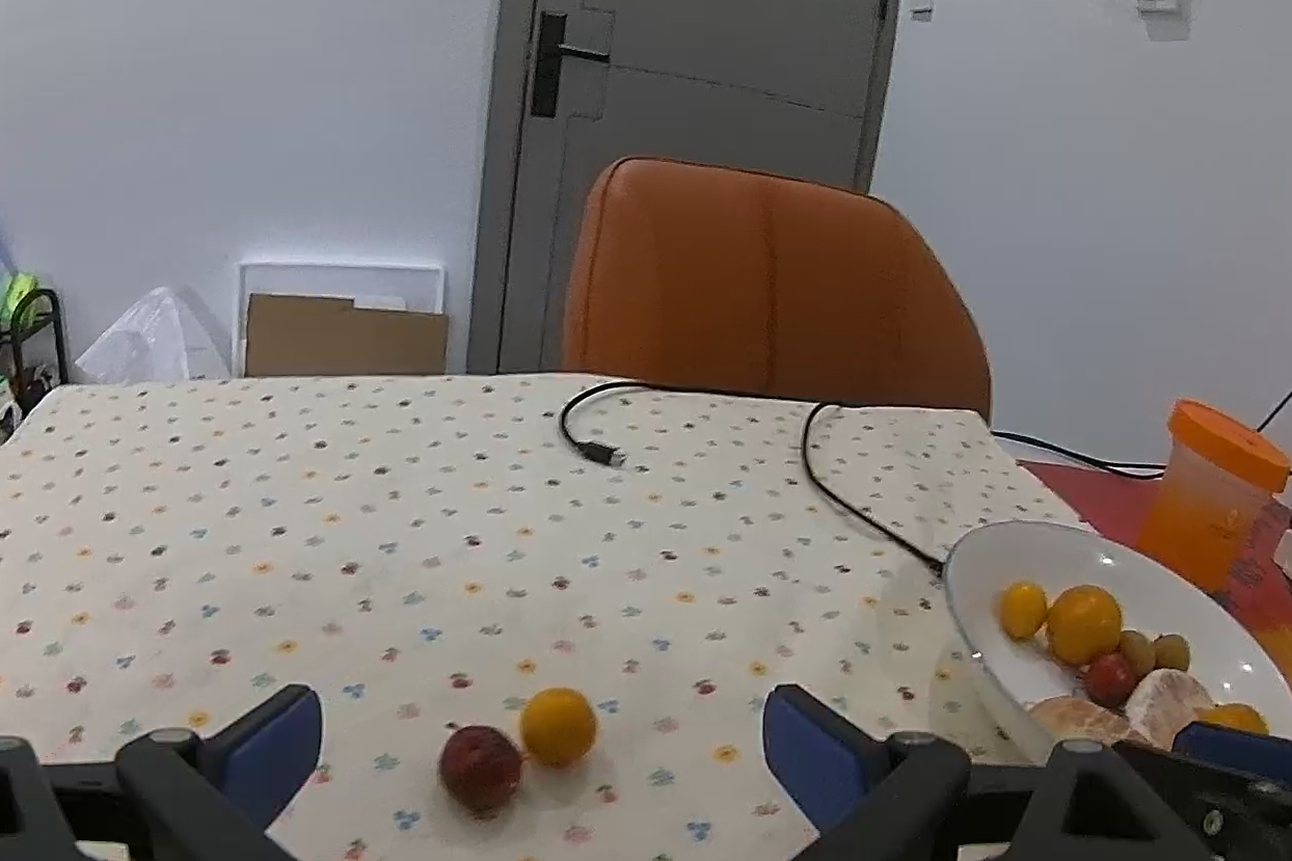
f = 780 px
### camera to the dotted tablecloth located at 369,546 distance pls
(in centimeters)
Approx. 33.1 cm.

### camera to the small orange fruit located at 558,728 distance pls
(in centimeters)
Approx. 23.0 cm.

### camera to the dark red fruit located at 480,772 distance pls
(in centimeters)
Approx. 21.3 cm.

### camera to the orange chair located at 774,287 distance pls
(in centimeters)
Approx. 67.4 cm.

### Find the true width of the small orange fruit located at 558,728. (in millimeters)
Approx. 24 mm.

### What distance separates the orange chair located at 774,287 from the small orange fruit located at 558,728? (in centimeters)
Approx. 56.1 cm.

